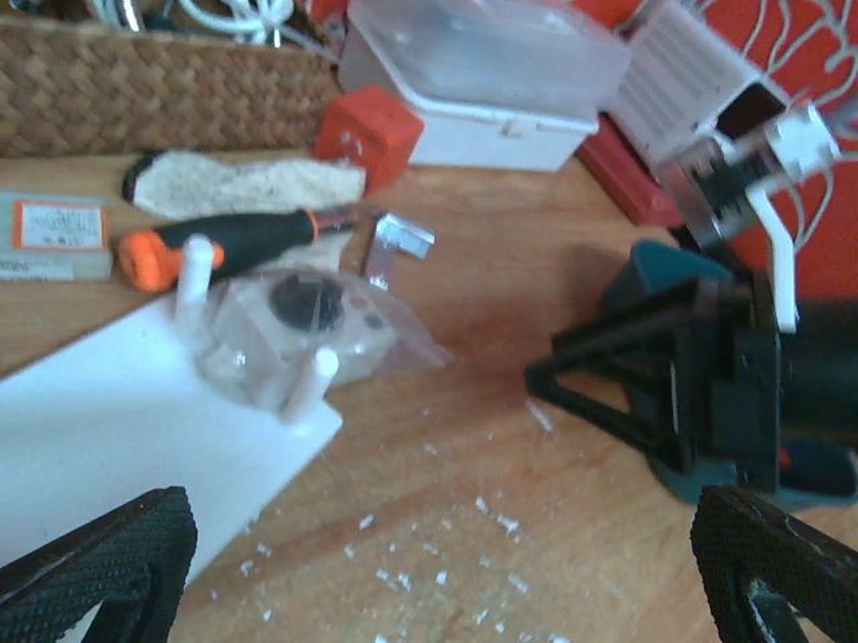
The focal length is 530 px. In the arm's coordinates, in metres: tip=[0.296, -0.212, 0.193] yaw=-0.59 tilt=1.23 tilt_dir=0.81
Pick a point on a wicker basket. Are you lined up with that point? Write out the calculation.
Wicker basket: pixel (87, 87)
Where the gripper would land if lowered straight down: below the image
Offset right in the image ~ -0.173 m
Offset up in the image ~ 0.262 m
Image right, in the arm's axes = (cos(yaw), sin(yaw)) = (cos(-0.59), sin(-0.59)) = (0.831, -0.556)
Image up, in the arm's axes = (-sin(yaw), cos(yaw)) = (0.556, 0.831)
Move = offset right * image right + offset up * image up = -0.173 * (0.831, -0.556) + 0.262 * (0.556, 0.831) = (0.002, 0.314) m
Target = tip + move = (0.296, -0.212) + (0.002, 0.314) = (0.298, 0.102) m
Length of the move = sqrt(0.002**2 + 0.314**2) = 0.314 m
Lined up (within 0.02 m)? 0.314 >= 0.02, so no
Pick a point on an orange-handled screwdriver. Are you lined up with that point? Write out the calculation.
Orange-handled screwdriver: pixel (248, 240)
Where the gripper would land if lowered straight down: below the image
Offset right in the image ~ -0.064 m
Offset up in the image ~ 0.206 m
Image right, in the arm's axes = (cos(yaw), sin(yaw)) = (cos(-0.59), sin(-0.59)) = (0.831, -0.556)
Image up, in the arm's axes = (-sin(yaw), cos(yaw)) = (0.556, 0.831)
Move = offset right * image right + offset up * image up = -0.064 * (0.831, -0.556) + 0.206 * (0.556, 0.831) = (0.061, 0.207) m
Target = tip + move = (0.296, -0.212) + (0.061, 0.207) = (0.357, -0.005) m
Length of the move = sqrt(0.061**2 + 0.207**2) = 0.216 m
Lined up (within 0.02 m)? 0.216 >= 0.02, so no
